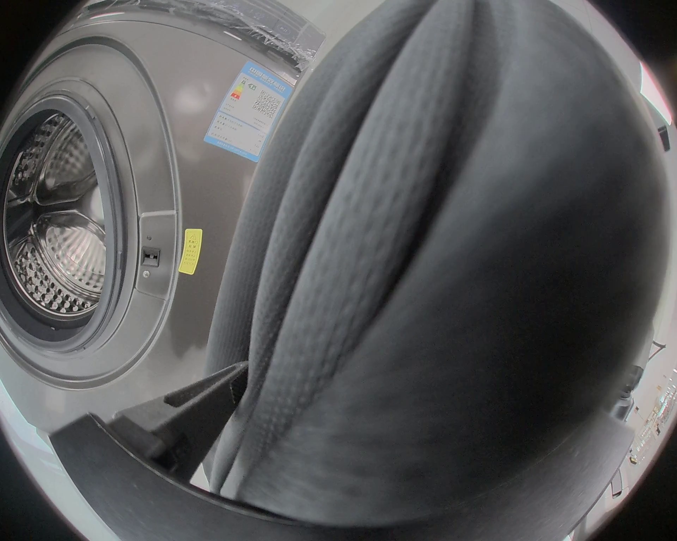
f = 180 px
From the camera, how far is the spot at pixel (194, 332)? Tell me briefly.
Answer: The spot at pixel (194, 332) has a depth from the camera of 20.4 centimeters.
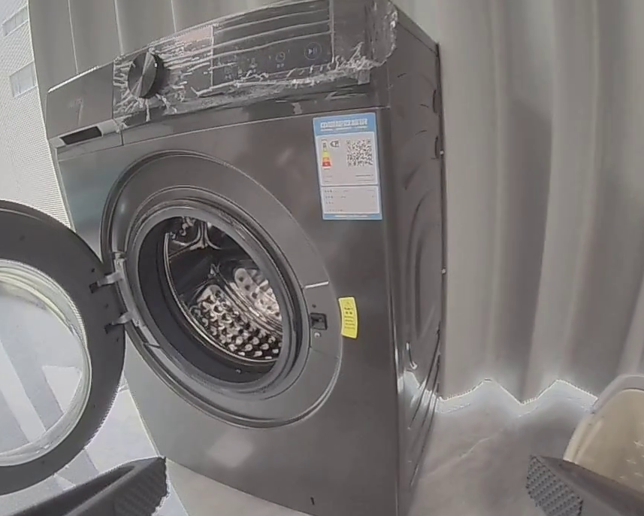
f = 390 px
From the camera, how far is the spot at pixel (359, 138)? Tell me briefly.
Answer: The spot at pixel (359, 138) has a depth from the camera of 37.8 centimeters.
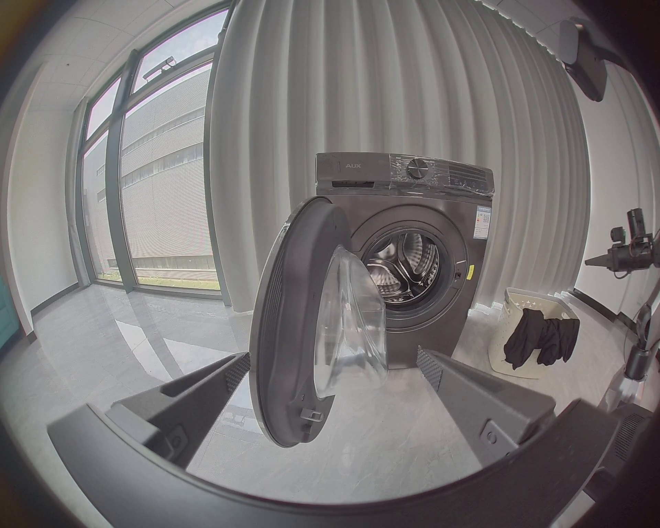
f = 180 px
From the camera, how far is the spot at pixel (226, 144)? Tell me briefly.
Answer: The spot at pixel (226, 144) has a depth from the camera of 77.7 centimeters.
